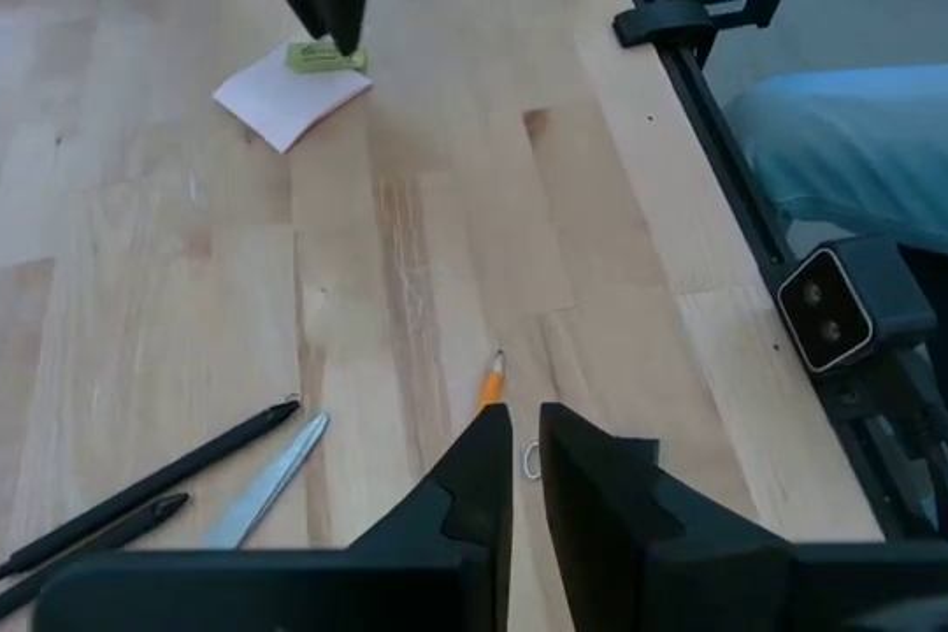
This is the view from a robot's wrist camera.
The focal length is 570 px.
1. Would the orange pencil seen at <494, 380> remain out ahead of the end effector after it moves 30 cm forward? (yes/no)
No
